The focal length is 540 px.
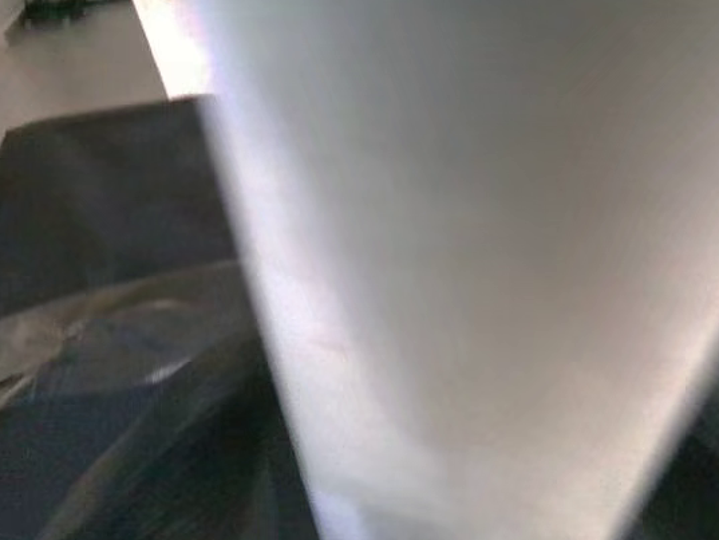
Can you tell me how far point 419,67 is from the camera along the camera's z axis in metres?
0.045

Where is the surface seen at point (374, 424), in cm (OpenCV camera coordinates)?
(0.2, 1.8, 6.3)

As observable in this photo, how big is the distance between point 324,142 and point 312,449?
4.0 cm

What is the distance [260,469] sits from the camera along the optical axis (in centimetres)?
7.1

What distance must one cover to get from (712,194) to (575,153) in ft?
0.045

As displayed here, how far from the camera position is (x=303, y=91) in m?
0.048

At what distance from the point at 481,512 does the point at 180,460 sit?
3.5cm

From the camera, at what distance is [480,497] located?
0.062 m

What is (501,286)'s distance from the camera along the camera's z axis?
2.20 inches

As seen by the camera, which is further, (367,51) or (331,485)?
(331,485)

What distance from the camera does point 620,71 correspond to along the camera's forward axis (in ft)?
0.139

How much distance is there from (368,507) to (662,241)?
4.7cm

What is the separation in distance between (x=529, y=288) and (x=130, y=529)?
49 millimetres

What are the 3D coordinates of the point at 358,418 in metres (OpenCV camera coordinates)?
(0.000, 0.017, 0.064)

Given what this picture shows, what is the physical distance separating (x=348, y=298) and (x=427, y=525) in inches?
1.19

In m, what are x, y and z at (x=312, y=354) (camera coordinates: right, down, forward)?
(-0.005, 0.010, 0.064)

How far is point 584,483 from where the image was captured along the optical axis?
2.43 inches

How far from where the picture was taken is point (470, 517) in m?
0.064

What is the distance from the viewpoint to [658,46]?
4.1cm

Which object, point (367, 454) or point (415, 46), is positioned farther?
point (367, 454)
